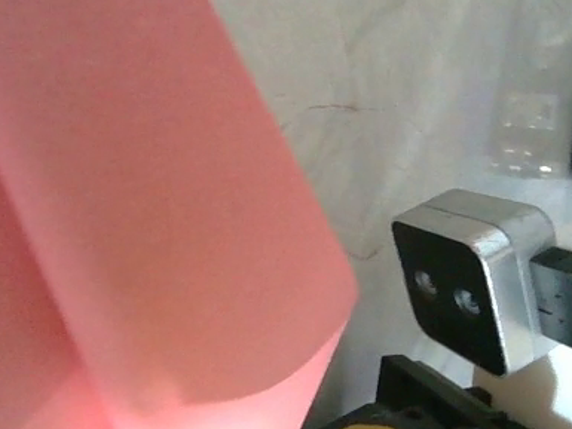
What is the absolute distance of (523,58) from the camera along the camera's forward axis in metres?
0.31

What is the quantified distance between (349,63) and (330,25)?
0.58 inches

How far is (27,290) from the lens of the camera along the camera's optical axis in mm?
97

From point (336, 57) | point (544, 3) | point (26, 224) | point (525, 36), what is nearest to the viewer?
point (26, 224)

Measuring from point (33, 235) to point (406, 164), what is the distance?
5.89 inches

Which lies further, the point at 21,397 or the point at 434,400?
the point at 434,400

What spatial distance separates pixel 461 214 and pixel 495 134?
6.20 inches

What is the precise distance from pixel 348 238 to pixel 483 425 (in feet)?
0.23

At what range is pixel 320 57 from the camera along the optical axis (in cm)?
15.8

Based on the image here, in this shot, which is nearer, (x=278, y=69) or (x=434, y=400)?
(x=278, y=69)

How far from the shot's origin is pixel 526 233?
141 millimetres

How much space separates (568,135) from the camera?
0.45m

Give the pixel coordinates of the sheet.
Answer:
(28, 196)

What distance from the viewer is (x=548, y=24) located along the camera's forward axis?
0.34 meters

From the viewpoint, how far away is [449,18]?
22.4 cm

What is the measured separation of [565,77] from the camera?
1.329 feet

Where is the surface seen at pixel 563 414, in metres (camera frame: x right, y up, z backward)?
(0.077, -0.055, -0.158)

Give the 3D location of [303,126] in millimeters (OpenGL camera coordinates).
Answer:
(5, 23, -156)
